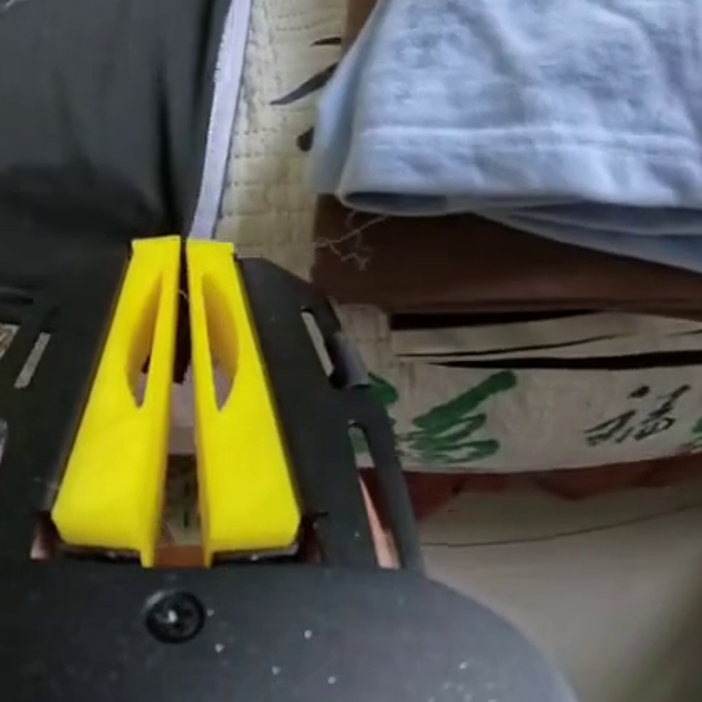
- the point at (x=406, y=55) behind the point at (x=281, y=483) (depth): 8.3 cm
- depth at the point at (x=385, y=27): 15.9 cm
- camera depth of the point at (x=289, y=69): 22.9 cm
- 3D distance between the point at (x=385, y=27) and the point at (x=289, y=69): 9.0 cm
